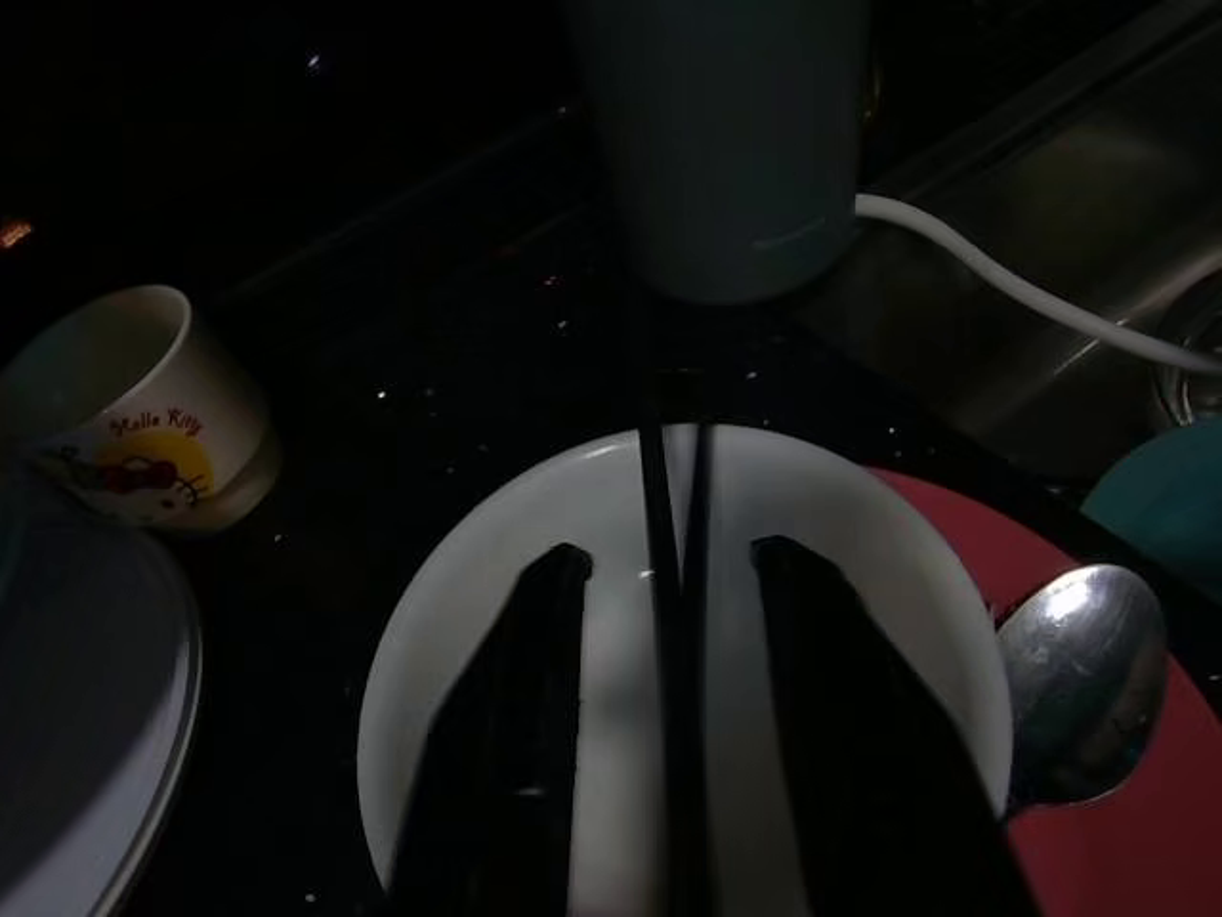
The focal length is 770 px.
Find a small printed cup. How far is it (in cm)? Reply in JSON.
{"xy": [121, 411], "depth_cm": 26.6}
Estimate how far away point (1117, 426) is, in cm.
46.1
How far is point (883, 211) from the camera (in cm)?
37.6
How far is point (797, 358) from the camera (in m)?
0.32
